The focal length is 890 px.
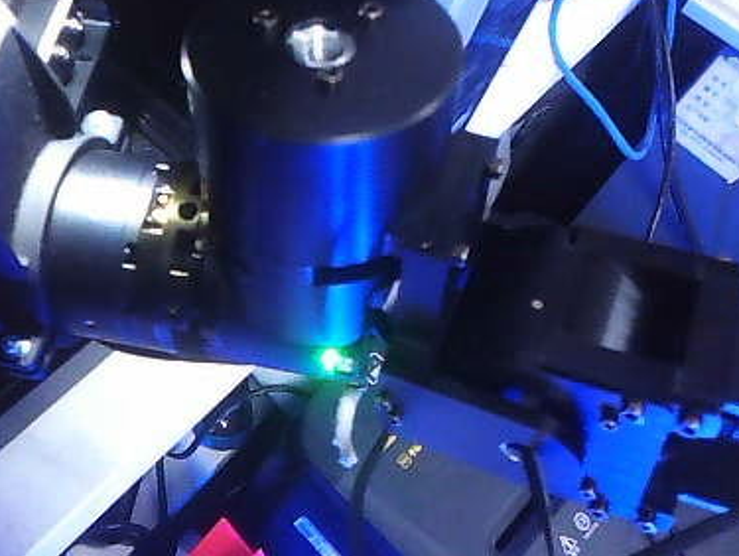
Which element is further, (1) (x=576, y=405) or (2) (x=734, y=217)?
(2) (x=734, y=217)

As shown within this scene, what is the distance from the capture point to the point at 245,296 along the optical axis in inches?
8.22

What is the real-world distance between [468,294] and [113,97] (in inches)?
8.55

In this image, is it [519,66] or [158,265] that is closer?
[158,265]

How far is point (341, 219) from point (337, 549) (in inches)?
21.51

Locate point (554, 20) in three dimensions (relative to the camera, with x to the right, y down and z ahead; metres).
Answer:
(0.109, -0.152, 0.536)

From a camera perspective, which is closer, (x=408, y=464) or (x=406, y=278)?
(x=406, y=278)

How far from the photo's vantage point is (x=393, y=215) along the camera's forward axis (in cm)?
18.6

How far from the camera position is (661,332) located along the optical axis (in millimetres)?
221

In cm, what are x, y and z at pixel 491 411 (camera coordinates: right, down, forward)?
(2.9, 3.1, 21.5)

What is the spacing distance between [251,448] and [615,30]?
42.4 centimetres

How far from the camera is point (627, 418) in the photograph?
210 millimetres

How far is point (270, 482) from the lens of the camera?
0.72 metres

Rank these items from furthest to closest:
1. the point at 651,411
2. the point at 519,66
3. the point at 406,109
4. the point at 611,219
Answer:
the point at 611,219, the point at 519,66, the point at 651,411, the point at 406,109

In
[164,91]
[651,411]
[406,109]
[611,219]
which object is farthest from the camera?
[611,219]

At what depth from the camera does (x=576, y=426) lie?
21.5 centimetres

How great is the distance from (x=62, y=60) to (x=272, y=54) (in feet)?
0.36

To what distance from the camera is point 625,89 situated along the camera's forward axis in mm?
675

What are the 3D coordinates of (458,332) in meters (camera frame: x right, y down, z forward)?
(0.021, 0.013, 0.218)

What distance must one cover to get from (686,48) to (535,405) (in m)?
0.51

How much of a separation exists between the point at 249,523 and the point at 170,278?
577mm

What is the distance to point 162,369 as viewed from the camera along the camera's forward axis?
35.1 centimetres

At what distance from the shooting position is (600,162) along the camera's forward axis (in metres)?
0.77
